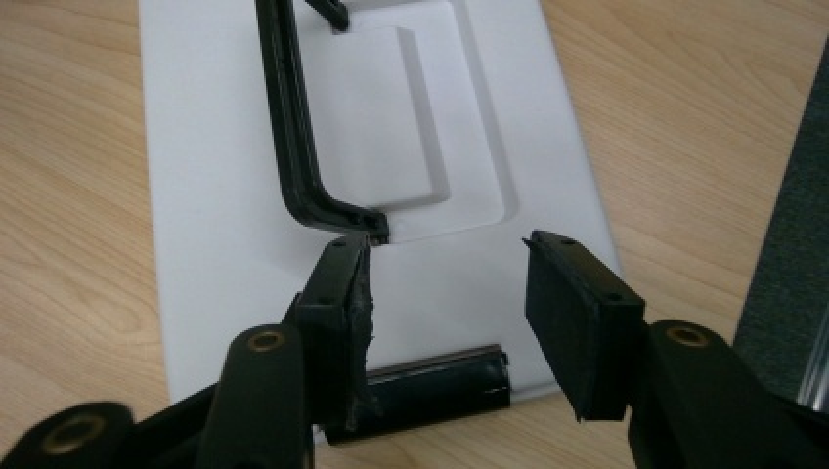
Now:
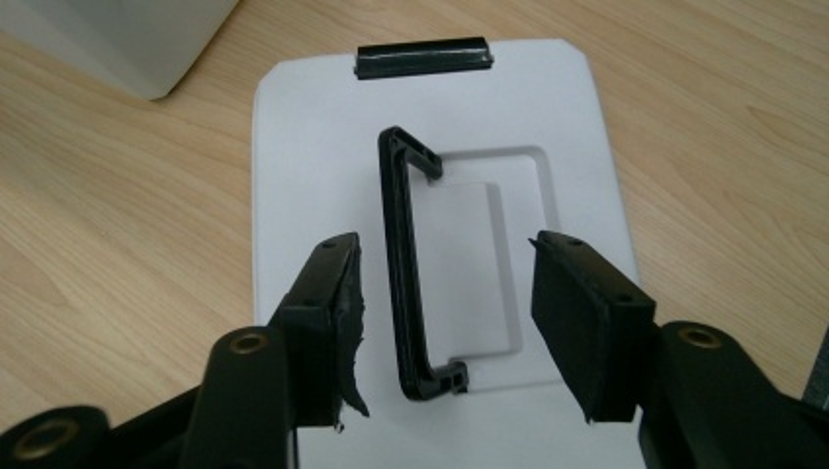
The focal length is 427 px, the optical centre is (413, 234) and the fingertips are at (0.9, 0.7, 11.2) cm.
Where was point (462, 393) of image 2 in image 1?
[383, 244]
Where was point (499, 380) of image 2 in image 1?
[426, 230]
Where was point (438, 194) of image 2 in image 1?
[345, 42]
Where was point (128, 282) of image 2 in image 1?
[16, 184]
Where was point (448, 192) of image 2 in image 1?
[356, 39]
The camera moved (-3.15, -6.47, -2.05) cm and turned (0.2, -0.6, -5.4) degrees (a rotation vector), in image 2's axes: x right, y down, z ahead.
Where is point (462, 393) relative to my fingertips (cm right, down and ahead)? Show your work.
Match in image 1: (383, 244)
Lens distortion: small
With the camera's turn undone = (383, 244) rotated by (-0.2, 0.6, 5.4) degrees = (387, 243)
Disparity in y = 243 - 393 = -150 px
Pixels from centre = 243 - 234 = 9 px
Depth = (focal length * move down - pixels from centre * move ahead) / disparity = (427 * (-6.47) - 9 * (-2.05)) / (-150) = (-2762.69 - (-18.45)) / (-150) = -2744.24 / (-150) = 18.3 cm
Right of the camera = (x - centre x) * depth / focal length = (462 - 413) * 18.3 / 427 = 2.1 cm
Down from the camera = (y - centre y) * depth / focal length = (393 - 234) * 18.3 / 427 = 6.8 cm
From the fingertips = (right, down, depth) - fingertips = (2.1, 6.8, 18.3) - (0.9, 0.7, 11.2) = (1.2, 6.1, 7.1) cm
Would closing now pinch that exact spot? no
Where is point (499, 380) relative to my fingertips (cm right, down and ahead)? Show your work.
Match in image 1: (426, 230)
Lens distortion: small
With the camera's turn undone = (426, 230) rotated by (-0.2, 0.6, 5.4) degrees = (431, 233)
Disparity in y = 233 - 380 = -147 px
Pixels from centre = 233 - 234 = -1 px
Depth = (focal length * move down - pixels from centre * move ahead) / disparity = (427 * (-6.47) - (-1) * (-2.05)) / (-147) = (-2762.69 - 2.05) / (-147) = -2764.74 / (-147) = 18.8 cm
Right of the camera = (x - centre x) * depth / focal length = (499 - 413) * 18.8 / 427 = 3.8 cm
Down from the camera = (y - centre y) * depth / focal length = (380 - 234) * 18.8 / 427 = 6.4 cm
From the fingertips = (right, down, depth) - fingertips = (3.8, 6.4, 18.8) - (0.9, 0.7, 11.2) = (2.9, 5.7, 7.6) cm
Would closing now pinch that exact spot? no
